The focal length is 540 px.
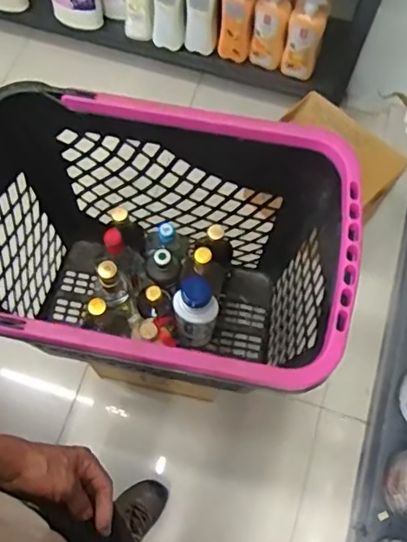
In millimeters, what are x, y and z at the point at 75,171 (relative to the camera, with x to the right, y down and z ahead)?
(-229, -177, 955)

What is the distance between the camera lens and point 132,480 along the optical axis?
1.32 meters

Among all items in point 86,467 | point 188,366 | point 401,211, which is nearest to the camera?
point 86,467

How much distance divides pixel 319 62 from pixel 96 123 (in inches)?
38.20

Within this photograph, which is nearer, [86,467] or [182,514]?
[86,467]

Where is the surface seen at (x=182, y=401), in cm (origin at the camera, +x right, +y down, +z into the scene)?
(-5.6, 33.4, 137.3)

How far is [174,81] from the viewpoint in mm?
1714

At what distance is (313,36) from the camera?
1.40 metres

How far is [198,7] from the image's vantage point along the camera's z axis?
1.46 metres

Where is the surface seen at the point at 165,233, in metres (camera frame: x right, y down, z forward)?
(-0.073, -0.071, 1.019)

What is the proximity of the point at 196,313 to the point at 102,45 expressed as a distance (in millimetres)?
1133

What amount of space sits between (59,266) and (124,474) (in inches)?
22.38

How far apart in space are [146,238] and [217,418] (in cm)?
54.7

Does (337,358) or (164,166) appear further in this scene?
(164,166)

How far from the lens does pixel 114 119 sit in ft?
2.68

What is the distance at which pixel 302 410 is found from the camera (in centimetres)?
133.3

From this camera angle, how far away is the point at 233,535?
126.9 cm

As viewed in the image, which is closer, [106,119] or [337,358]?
[337,358]

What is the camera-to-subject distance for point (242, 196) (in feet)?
3.06

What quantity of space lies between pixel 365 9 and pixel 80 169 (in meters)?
0.82

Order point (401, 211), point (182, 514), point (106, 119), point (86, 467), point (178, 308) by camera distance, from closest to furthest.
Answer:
1. point (86, 467)
2. point (106, 119)
3. point (178, 308)
4. point (182, 514)
5. point (401, 211)

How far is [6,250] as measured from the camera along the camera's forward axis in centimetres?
90.2

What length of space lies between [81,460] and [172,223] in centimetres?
55.4
